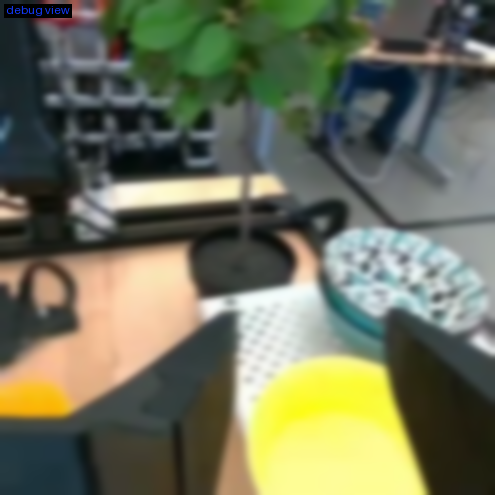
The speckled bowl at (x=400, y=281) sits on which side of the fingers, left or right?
right
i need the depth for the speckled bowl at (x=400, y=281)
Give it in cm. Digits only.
37.1
